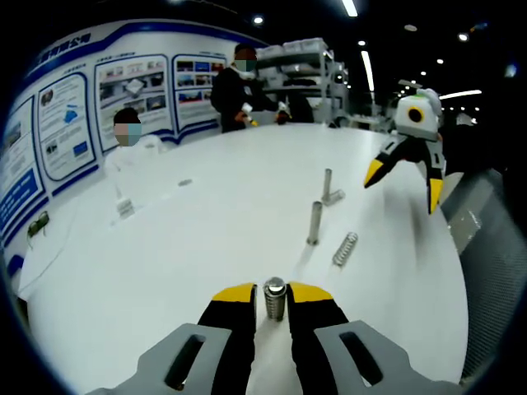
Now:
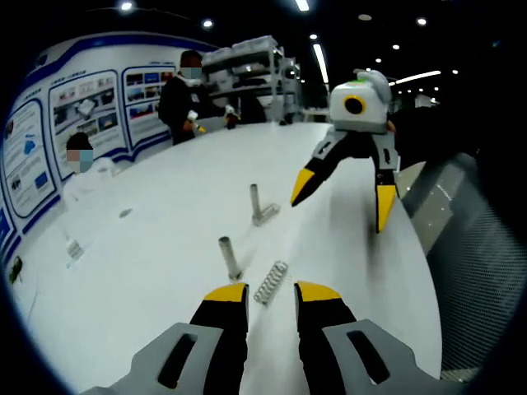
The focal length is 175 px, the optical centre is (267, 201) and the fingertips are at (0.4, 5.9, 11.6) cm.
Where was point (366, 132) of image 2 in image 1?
[421, 138]
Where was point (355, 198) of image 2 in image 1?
[404, 197]
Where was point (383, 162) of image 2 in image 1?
[434, 162]
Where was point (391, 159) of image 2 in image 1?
[440, 161]
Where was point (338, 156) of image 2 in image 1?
[398, 156]
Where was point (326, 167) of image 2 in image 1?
[389, 162]
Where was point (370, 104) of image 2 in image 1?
[427, 115]
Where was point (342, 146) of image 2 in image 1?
[402, 147]
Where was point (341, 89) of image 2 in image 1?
[406, 100]
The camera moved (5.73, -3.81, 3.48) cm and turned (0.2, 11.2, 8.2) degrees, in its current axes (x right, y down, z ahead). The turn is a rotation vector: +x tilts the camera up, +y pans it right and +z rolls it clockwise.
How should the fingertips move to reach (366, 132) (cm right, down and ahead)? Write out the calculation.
Match in image 1: (421, 138)
Lens distortion: too large to triangulate
Depth by eye: about 18.7 cm
Right of the camera: about 12.8 cm
Down from the camera: about -9.0 cm
Offset = (right, down, depth) - fingertips = (12.8, -9.0, 18.7) - (0.4, 5.9, 11.6) = (12.4, -14.9, 7.1) cm
Is that point where the fingertips would close? no
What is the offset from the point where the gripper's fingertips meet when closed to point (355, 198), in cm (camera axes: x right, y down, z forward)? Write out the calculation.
Match in image 1: (404, 197)
Lens distortion: too large to triangulate
Depth by eye: about 31.1 cm
Right of the camera: about 17.1 cm
Down from the camera: about -0.6 cm
Offset = (right, down, depth) - fingertips = (17.1, -0.6, 31.1) - (0.4, 5.9, 11.6) = (16.7, -6.5, 19.5) cm
Is that point where the fingertips would close? no
